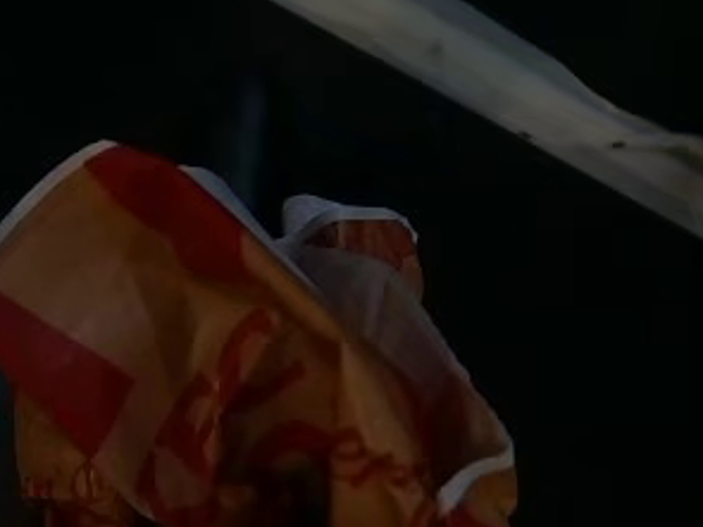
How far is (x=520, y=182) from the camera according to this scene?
2.158 ft

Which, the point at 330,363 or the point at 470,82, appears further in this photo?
the point at 470,82

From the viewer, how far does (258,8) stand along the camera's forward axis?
575mm

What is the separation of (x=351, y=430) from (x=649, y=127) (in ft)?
2.07

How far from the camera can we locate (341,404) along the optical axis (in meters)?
0.07

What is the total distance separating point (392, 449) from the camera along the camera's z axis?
0.228 ft

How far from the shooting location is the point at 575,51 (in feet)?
2.01

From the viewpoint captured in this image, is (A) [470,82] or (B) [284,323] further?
(A) [470,82]

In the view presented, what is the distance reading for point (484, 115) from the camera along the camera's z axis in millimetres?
625

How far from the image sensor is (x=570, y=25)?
601mm

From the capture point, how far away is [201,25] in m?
0.57

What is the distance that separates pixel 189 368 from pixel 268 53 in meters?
0.53

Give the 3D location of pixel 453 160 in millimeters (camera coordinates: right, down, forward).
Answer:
(64, -66, 645)

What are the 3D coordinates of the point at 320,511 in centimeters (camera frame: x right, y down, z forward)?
(-0.2, 1.8, 7.1)

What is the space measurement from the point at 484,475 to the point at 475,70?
55.0cm

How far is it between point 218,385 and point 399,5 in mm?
532

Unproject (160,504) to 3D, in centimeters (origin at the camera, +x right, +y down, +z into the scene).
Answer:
(-1.4, 1.8, 7.1)

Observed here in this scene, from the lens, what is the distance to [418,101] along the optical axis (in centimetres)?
61.7
